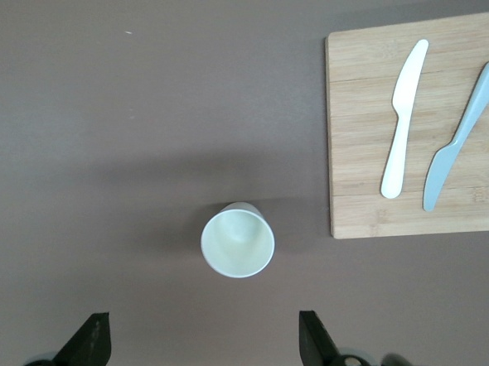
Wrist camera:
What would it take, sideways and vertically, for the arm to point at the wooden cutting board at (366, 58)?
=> 16.8 centimeters to the right; 19.3 centimeters up.
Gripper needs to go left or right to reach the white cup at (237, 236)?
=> Right.
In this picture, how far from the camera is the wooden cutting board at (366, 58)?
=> 35.0 centimeters.
